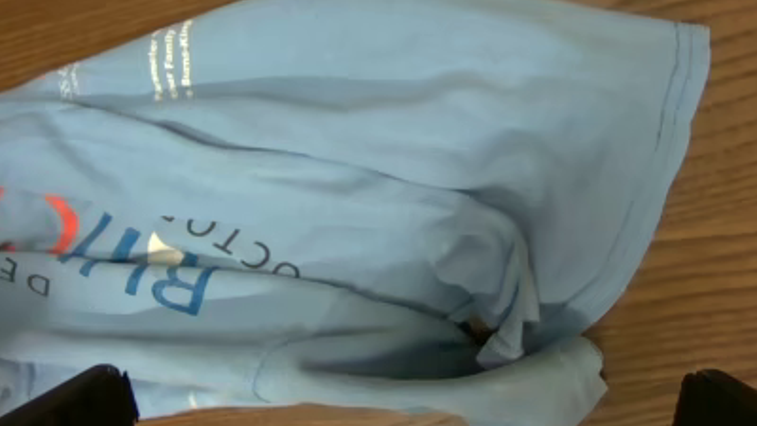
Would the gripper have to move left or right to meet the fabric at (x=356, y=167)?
left
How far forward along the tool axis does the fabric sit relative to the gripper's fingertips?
around 21.1 cm
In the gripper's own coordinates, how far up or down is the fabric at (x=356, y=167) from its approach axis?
5.4 cm down
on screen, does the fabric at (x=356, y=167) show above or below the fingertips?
above
